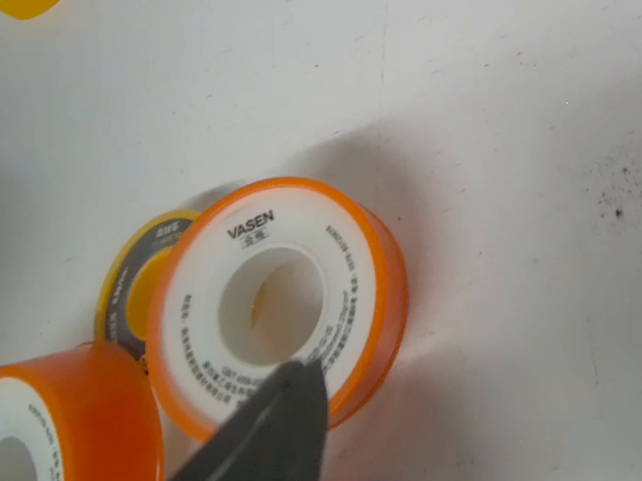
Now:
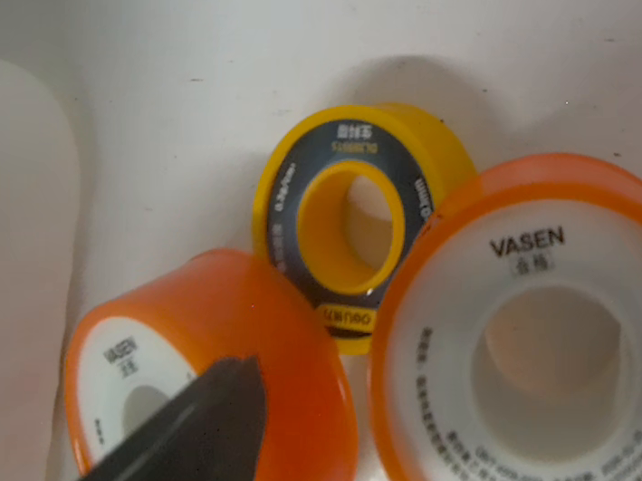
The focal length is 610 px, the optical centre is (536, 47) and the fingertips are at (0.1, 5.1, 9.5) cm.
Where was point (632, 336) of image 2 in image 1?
[320, 267]
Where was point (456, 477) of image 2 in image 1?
[210, 394]
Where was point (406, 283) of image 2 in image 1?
[173, 268]
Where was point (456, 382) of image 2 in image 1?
[208, 327]
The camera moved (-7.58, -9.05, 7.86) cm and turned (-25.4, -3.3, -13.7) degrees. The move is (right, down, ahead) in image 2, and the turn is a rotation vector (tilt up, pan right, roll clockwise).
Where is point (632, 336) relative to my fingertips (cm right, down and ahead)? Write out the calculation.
Same point in image 1: (320, 267)
Lens distortion: small
Corrected for the turn = (320, 267) rotated by (25.4, 3.3, 13.7) degrees = (355, -61)
Disparity in y = -61 − 336 = -397 px
Pixels from centre = -61 − 47 = -108 px
Depth = (focal length × move down − pixels from centre × move ahead) / disparity = (610 × (-9.05) − (-108) × 7.86) / (-397) = (-5520.5 − (-848.88)) / (-397) = -4671.62 / (-397) = 11.8 cm
Right of the camera ≈ 1.9 cm
Down from the camera ≈ 5.2 cm
From the fingertips = (right, down, depth) − fingertips = (1.9, 5.2, 11.8) − (0.1, 5.1, 9.5) = (1.8, 0.1, 2.3) cm
Between the fingers? no
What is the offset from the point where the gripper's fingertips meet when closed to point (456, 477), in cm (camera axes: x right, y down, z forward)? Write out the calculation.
Same point in image 1: (210, 394)
Lens distortion: small
Corrected for the turn = (210, 394) rotated by (25.4, 3.3, 13.7) degrees = (252, 21)
Disparity in y = 21 − 477 = -456 px
Pixels from centre = 21 − 47 = -26 px
Depth = (focal length × move down − pixels from centre × move ahead) / disparity = (610 × (-9.05) − (-26) × 7.86) / (-456) = (-5520.5 − (-204.36)) / (-456) = -5316.14 / (-456) = 11.7 cm
Right of the camera ≈ -1.5 cm
Down from the camera ≈ 7.7 cm
From the fingertips = (right, down, depth) − fingertips = (-1.5, 7.7, 11.7) − (0.1, 5.1, 9.5) = (-1.6, 2.6, 2.2) cm
Between the fingers? no
